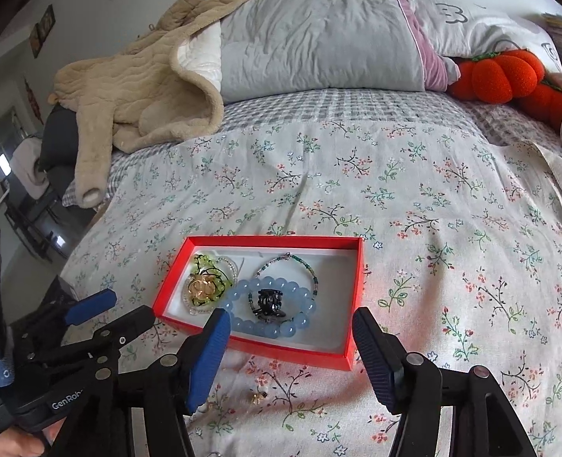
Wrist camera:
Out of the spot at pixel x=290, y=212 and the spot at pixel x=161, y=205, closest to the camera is the spot at pixel x=290, y=212.
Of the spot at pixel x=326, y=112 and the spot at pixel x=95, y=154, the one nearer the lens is the spot at pixel x=326, y=112.
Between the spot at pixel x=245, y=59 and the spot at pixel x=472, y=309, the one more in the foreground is the spot at pixel x=472, y=309.
